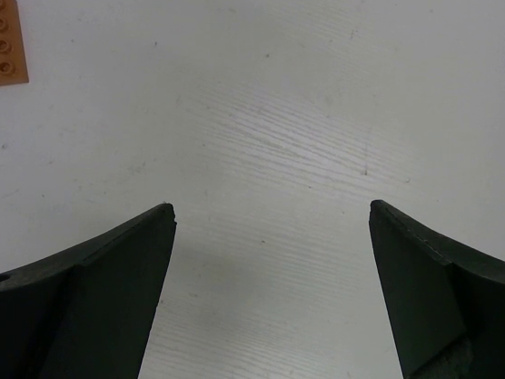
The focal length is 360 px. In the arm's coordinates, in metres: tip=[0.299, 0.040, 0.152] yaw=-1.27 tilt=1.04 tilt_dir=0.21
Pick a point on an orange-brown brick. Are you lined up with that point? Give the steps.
Orange-brown brick: at (8, 42)
Going straight down, the gripper lands at: (251, 215)
Error right in the image ≈ -0.171 m
Error up in the image ≈ 0.119 m
Image right, in the arm's axes = (cos(yaw), sin(yaw)) = (cos(-1.27), sin(-1.27)) = (0.296, -0.955)
Image up, in the arm's axes = (-sin(yaw), cos(yaw)) = (0.955, 0.296)
Move = error right × image right + error up × image up = -0.171 × (0.296, -0.955) + 0.119 × (0.955, 0.296) = (0.063, 0.199) m
New position = tip + move = (0.299, 0.040) + (0.063, 0.199) = (0.362, 0.239) m
Length of the move = √(0.063² + 0.199²) = 0.209 m
Lined up (within 0.02 m)? 0.209 ≥ 0.02, so no
